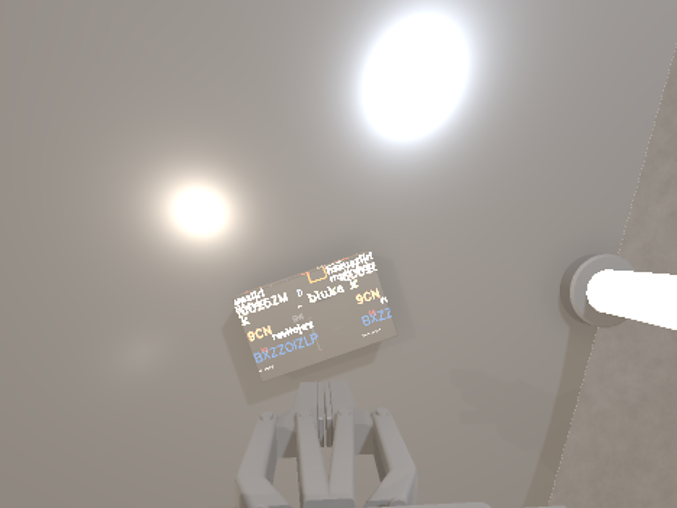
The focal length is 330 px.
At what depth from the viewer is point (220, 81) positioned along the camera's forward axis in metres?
0.391

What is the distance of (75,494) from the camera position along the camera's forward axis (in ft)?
1.261

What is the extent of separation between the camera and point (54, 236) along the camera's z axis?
1.252ft

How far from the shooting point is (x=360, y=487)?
1.322 feet

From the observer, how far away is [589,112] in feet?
1.362

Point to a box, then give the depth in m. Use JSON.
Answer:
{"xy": [316, 316], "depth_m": 0.343}

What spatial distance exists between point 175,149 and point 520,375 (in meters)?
0.508

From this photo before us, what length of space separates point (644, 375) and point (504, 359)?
130.3cm

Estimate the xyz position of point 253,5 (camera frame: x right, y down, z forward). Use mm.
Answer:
(-101, -292, 392)

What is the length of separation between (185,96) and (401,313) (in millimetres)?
367

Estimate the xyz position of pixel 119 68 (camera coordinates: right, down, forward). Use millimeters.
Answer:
(-257, -215, 384)

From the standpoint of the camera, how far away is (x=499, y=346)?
41.1 cm

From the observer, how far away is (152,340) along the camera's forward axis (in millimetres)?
388

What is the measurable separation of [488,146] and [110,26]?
469mm

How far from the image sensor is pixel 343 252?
1.312ft
